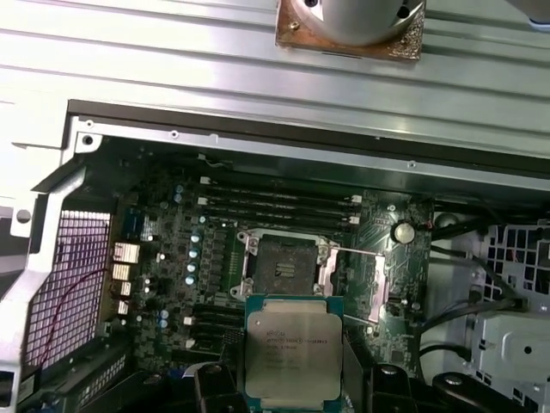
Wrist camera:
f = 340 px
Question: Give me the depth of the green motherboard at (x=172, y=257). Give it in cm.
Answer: 34.0 cm

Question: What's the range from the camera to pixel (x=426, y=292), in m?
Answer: 0.351 m

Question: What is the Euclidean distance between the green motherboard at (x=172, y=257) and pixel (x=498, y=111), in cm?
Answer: 38.4 cm

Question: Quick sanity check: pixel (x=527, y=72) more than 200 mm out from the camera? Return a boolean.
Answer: true

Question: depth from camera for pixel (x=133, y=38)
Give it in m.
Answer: 0.373 m

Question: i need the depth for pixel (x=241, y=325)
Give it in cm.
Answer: 33.4 cm

